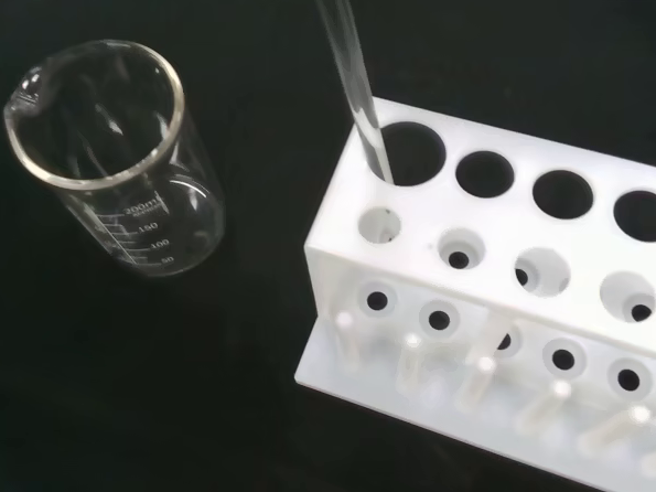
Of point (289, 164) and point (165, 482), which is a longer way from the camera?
Probably point (289, 164).

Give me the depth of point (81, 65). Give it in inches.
That's 11.0 inches.

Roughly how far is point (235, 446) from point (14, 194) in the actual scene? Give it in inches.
My estimate is 7.1 inches.

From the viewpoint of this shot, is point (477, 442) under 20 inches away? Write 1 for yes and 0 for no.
1

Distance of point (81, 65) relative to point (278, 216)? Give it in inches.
4.6 inches

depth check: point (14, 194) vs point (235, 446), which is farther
Point (14, 194) is the farther one.

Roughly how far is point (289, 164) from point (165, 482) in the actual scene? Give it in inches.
They're about 6.6 inches apart.

